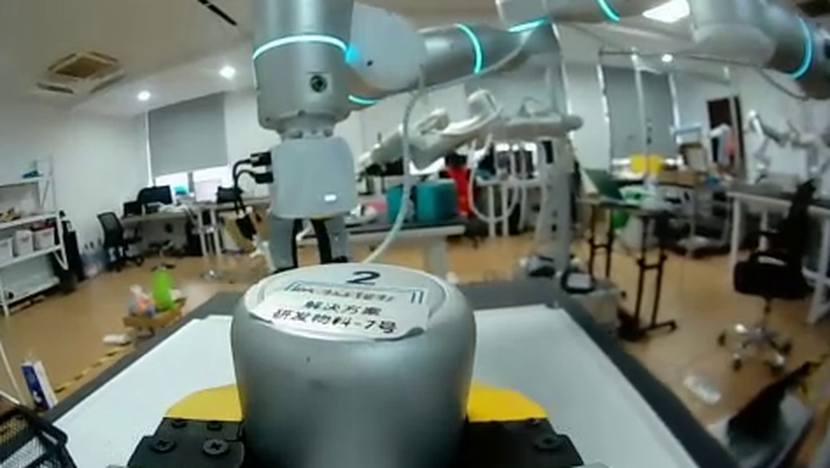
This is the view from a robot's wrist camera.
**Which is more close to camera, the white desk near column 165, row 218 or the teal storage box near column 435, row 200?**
The teal storage box.

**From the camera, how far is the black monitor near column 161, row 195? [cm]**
About 511.7 centimeters.

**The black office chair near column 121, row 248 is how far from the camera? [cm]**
About 473.6 centimeters.

